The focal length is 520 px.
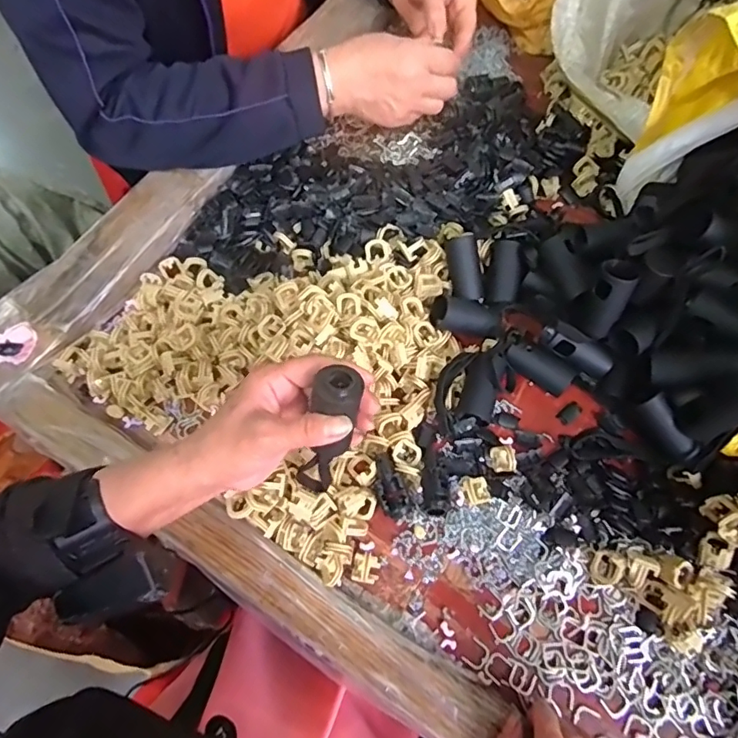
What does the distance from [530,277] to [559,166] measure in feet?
0.548

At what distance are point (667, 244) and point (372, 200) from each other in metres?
0.267

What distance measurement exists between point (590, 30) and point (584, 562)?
53.7 centimetres

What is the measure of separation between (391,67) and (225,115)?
0.541 feet

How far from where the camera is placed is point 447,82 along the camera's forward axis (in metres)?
0.517

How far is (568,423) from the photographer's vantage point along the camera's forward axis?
46.9 centimetres

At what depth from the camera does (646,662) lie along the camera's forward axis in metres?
0.390

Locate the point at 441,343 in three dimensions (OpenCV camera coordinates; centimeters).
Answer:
(6.7, -2.3, 47.6)

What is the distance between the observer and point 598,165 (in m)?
0.556

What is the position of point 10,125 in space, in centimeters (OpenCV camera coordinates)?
(-106.9, -72.4, 154.5)

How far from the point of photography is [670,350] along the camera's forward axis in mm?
417

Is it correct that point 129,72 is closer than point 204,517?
No

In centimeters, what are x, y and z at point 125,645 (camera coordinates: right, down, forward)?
(-27.3, 31.1, 58.2)

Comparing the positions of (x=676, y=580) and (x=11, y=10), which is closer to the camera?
(x=676, y=580)

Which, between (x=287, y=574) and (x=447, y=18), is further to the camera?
(x=447, y=18)

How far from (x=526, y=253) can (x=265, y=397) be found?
0.968 ft

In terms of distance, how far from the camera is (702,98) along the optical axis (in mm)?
451

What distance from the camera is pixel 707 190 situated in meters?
0.432

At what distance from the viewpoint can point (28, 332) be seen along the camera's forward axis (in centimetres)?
48.6

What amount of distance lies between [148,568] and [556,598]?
303 millimetres

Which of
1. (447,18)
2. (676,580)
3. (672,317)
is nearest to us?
(676,580)

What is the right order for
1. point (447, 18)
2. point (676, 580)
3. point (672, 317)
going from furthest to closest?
point (447, 18), point (672, 317), point (676, 580)

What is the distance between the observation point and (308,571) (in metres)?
0.411
